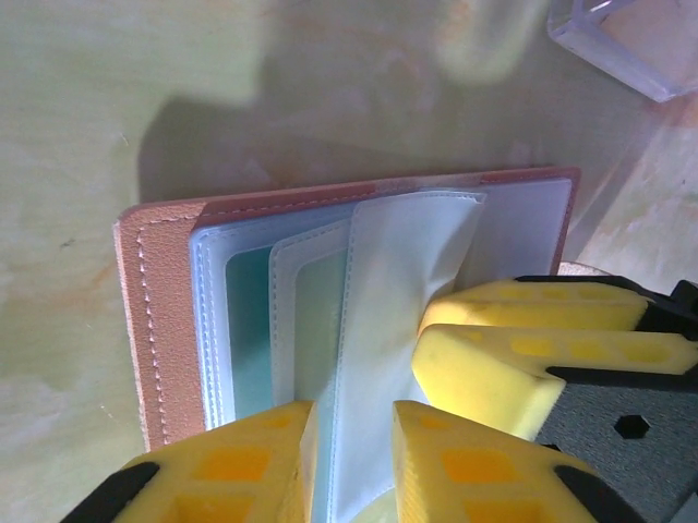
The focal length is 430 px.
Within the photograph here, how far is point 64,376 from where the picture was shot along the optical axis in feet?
0.267

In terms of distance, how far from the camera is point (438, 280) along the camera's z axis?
0.131 metres

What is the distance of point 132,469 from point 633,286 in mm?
144

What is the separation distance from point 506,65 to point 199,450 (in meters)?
0.129

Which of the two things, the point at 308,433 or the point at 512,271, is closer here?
the point at 308,433

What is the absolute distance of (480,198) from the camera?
0.429 feet

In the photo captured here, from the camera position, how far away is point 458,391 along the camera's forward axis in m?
0.106

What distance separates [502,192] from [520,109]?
28 mm

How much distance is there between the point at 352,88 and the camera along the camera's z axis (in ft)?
0.324

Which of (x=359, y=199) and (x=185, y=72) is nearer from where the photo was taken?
(x=185, y=72)

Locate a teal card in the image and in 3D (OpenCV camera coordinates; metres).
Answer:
(252, 328), at (-0.021, 0.015, 0.095)

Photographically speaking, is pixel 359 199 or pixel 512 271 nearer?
pixel 359 199

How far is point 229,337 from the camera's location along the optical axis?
93 mm

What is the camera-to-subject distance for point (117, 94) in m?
0.072

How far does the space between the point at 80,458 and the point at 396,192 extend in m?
0.093

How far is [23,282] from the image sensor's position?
0.073 m

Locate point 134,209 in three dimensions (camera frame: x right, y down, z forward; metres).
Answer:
(-0.040, -0.009, 0.079)

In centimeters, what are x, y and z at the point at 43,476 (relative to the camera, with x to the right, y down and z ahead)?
(-6.1, 4.3, 8.5)
